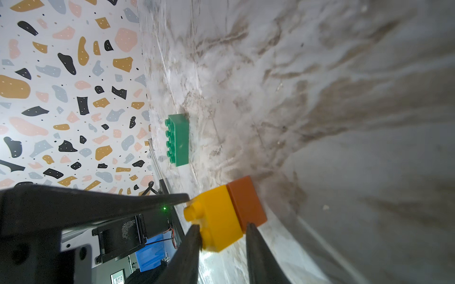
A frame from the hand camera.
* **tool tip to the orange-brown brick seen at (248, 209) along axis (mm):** 13
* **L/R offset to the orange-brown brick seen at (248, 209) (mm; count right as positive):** 16
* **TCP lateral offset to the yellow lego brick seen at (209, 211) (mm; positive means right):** -10
